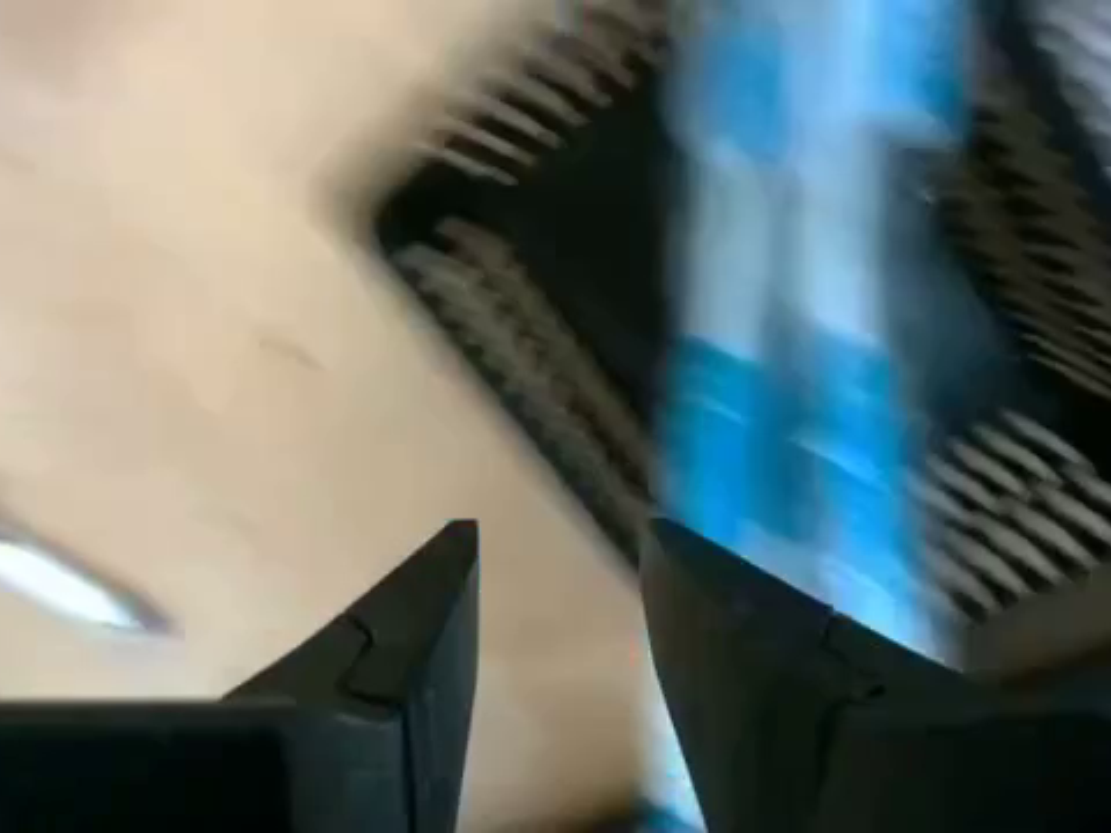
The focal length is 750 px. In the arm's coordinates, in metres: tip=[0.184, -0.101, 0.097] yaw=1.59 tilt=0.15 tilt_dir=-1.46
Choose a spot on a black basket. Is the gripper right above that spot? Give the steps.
Black basket: at (1070, 477)
Spot straight below the gripper: (578, 356)
Error right in the picture ≈ 0.114 m
Error up in the picture ≈ -0.018 m
Picture right, in the arm's axes = (cos(yaw), sin(yaw)) = (cos(1.59), sin(1.59)) = (-0.019, 1.000)
Picture up, in the arm's axes = (-sin(yaw), cos(yaw)) = (-1.000, -0.019)
Move = error right × picture right + error up × picture up = 0.114 × (-0.019, 1.000) + (-0.018) × (-1.000, -0.019) = (0.016, 0.114) m
New position = tip + move = (0.184, -0.101) + (0.016, 0.114) = (0.200, 0.013) m
Distance to move = √(0.016² + 0.114²) = 0.115 m
Lined up (within 0.02 m)? 0.115 ≥ 0.02, so no
